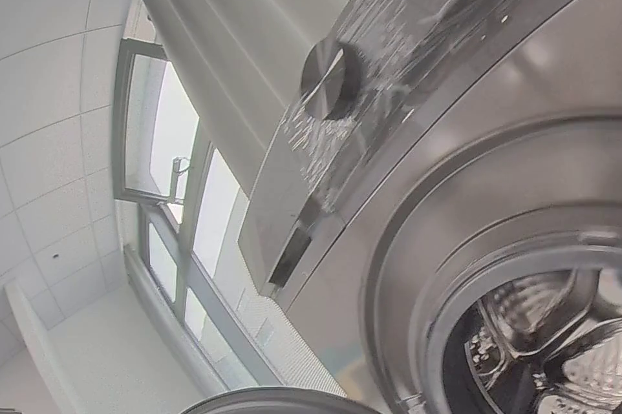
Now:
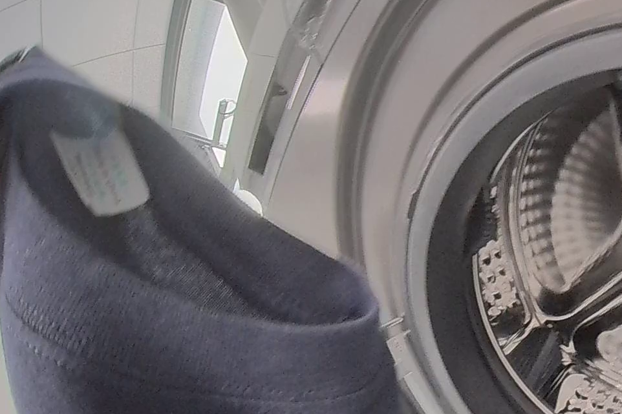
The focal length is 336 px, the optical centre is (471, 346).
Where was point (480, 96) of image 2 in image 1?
[473, 273]
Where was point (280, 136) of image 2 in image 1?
[302, 265]
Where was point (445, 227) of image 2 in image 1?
[450, 339]
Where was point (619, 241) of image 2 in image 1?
[571, 291]
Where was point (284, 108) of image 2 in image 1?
[306, 247]
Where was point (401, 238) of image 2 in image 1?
[418, 347]
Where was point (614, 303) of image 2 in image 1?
[573, 338]
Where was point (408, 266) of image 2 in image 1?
[427, 366]
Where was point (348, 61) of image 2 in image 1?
[366, 230]
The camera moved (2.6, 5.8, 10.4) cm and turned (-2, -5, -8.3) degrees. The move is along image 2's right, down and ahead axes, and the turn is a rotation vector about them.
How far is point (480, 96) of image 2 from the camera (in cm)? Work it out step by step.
Match in image 1: (473, 273)
Lens distortion: too large to triangulate
Depth by eye: about 13.5 cm
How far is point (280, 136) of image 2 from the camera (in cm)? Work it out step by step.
Match in image 1: (302, 265)
Lens distortion: too large to triangulate
Depth by eye: about 22.9 cm
